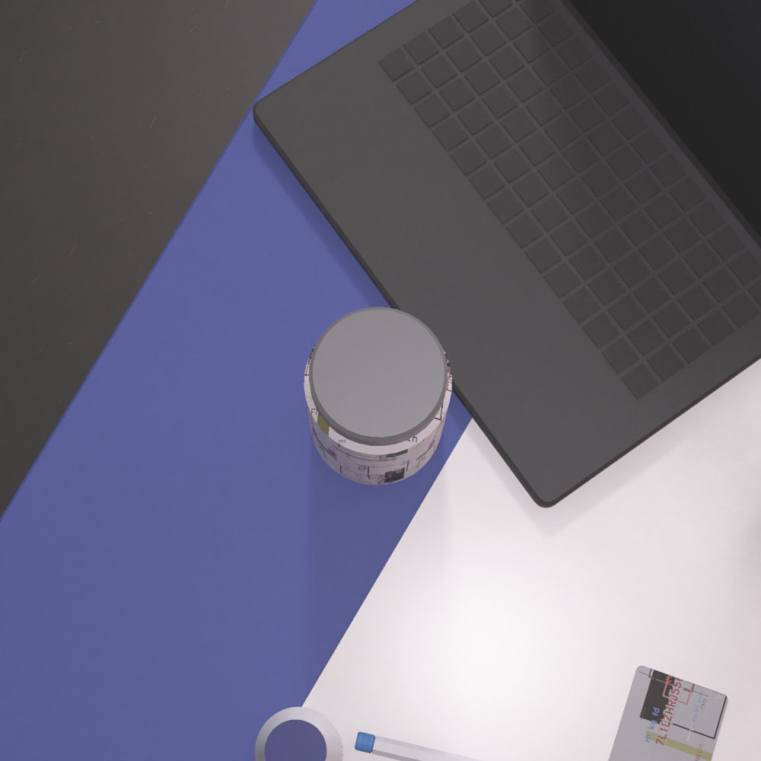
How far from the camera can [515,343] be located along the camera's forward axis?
0.86 m

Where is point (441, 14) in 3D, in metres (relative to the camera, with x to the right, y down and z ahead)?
(0.038, -0.229, 0.917)

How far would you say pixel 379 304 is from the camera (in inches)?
34.83

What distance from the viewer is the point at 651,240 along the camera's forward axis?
2.891 feet

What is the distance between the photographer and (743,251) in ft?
2.89

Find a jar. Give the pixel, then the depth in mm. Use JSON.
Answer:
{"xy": [377, 395], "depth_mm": 752}

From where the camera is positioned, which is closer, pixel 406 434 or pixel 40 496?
pixel 406 434

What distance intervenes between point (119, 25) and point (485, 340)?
1132 millimetres

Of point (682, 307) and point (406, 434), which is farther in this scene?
point (682, 307)

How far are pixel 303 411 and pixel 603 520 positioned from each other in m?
0.19

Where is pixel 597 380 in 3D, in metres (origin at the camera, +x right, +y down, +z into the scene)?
(0.127, 0.000, 0.861)

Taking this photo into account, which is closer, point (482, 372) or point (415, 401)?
point (415, 401)

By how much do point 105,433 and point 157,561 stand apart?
0.08m

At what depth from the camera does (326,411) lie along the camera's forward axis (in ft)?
2.46

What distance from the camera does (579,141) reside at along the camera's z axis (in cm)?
89.7

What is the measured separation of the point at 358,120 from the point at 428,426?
0.23m

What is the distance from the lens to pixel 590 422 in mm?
854

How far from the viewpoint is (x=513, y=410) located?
85.5 cm
